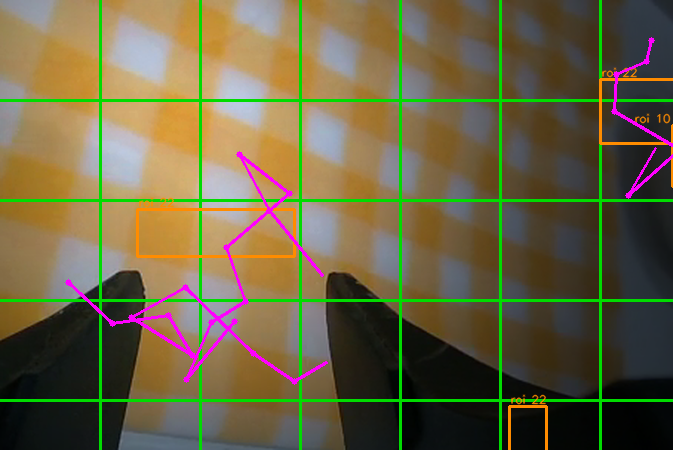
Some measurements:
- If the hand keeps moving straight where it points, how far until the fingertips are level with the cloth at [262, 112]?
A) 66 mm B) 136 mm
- B)
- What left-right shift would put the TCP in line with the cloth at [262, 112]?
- 6 mm right
